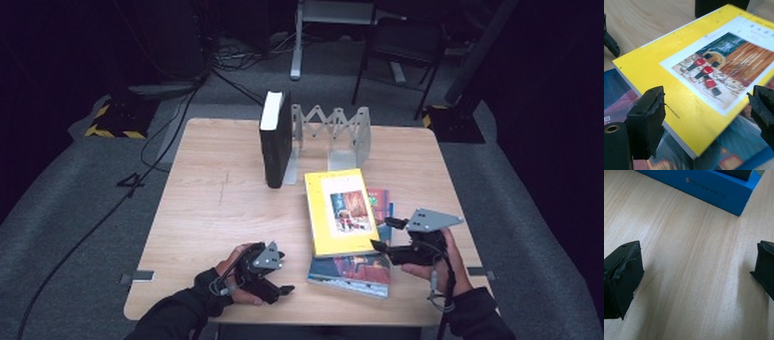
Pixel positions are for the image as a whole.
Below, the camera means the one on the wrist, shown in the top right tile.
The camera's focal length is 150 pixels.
Query: Estimate how far from the lens the yellow book at pixel x=712, y=67 is. Roughly is fine.
Result: 18 cm
Query: What's the distance to the blue book at pixel x=612, y=102 from the camera position? Roughly is fine.
Result: 17 cm
Query: please estimate depth for point x=731, y=13
Roughly is fine.
Result: 25 cm
Query: What's the camera's distance to point x=624, y=83? Roughly is fine.
Result: 18 cm
Query: How far does point x=616, y=13 lie from the point of view of this shot? Roughly is fine.
Result: 37 cm
Query: Say the depth of point x=743, y=59. Roughly is fine.
Result: 18 cm
Query: Find which of point x=690, y=14 and point x=636, y=142 lies farther from the camera.
Result: point x=690, y=14
